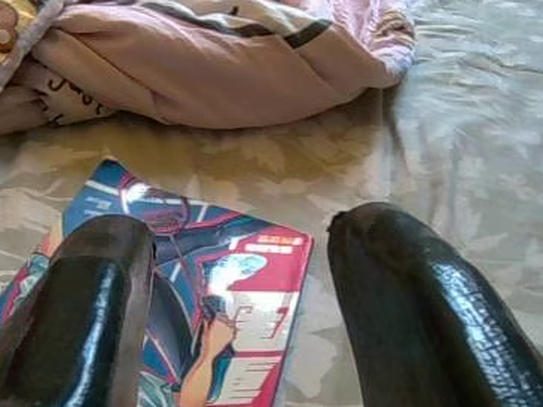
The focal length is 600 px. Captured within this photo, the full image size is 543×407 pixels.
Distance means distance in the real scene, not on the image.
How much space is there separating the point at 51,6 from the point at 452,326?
411mm

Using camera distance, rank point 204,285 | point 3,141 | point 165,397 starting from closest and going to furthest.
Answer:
1. point 165,397
2. point 204,285
3. point 3,141

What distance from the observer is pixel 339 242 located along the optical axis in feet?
0.333

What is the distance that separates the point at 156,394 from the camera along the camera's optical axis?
277 millimetres

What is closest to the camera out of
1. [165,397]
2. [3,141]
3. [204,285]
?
[165,397]

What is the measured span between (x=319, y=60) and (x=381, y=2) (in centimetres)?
25.6

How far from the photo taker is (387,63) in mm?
499

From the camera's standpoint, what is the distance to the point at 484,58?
2.278 feet

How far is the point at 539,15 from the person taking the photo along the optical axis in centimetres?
83.5

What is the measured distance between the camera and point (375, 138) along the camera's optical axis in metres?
0.511

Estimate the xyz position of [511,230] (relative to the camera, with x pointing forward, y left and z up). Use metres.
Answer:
(0.457, -0.176, -0.021)

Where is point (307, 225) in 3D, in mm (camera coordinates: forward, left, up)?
(411, -23, -15)

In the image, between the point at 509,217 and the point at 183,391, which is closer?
the point at 183,391

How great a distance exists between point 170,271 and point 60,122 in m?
0.165

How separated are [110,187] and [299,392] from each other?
17.3 cm

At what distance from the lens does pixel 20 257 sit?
330 mm

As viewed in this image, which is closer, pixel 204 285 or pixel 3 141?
pixel 204 285

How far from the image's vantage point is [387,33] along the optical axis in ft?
2.019

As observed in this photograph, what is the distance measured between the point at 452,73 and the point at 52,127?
41.5 centimetres

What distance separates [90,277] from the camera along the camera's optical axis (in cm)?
7.0

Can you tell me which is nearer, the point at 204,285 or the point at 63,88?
the point at 204,285

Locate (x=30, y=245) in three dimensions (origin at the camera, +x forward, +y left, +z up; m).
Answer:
(0.338, 0.141, -0.025)

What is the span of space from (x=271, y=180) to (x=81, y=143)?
0.140 metres
